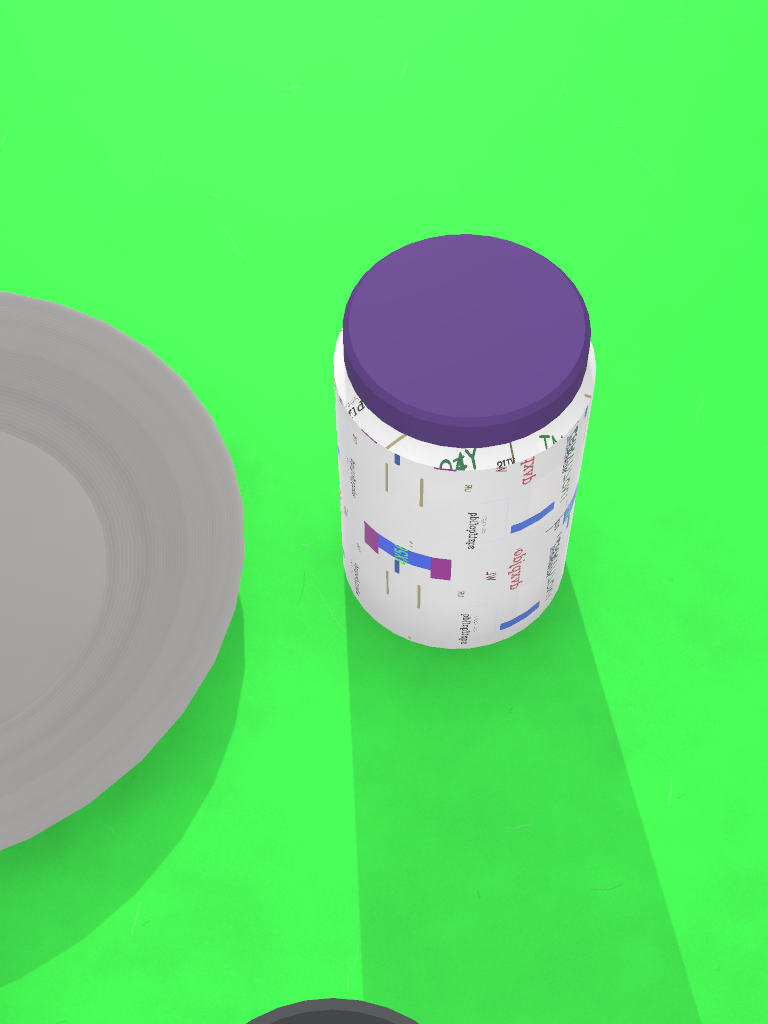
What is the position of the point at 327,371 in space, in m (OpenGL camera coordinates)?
(-0.023, 0.058, -0.681)

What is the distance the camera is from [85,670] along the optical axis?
0.598m

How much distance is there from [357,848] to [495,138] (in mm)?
347

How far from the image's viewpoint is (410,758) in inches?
23.05

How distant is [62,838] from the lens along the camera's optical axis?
0.570 m

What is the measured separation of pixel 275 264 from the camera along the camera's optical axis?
0.713 meters

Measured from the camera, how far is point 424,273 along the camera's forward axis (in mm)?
523

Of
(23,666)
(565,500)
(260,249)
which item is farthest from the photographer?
(260,249)

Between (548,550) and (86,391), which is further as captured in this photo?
(86,391)

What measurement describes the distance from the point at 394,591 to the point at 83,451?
15.0 cm

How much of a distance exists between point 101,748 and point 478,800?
13.2 centimetres

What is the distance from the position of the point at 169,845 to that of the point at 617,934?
0.155 metres

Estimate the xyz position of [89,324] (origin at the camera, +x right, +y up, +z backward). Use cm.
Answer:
(-11.9, 7.6, -66.4)

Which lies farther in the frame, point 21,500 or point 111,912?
point 21,500

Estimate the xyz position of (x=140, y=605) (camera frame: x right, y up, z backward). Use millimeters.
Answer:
(-90, -35, -610)

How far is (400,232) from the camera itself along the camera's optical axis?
2.370 feet

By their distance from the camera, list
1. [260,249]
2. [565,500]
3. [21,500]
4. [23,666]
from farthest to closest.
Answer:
[260,249]
[21,500]
[23,666]
[565,500]

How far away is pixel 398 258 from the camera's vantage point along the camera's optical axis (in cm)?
52.7

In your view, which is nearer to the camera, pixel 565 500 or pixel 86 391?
pixel 565 500

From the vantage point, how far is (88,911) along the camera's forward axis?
555 mm

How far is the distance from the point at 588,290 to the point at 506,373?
0.706 feet

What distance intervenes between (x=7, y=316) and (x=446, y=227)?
194mm

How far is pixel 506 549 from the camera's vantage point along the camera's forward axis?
55.0cm
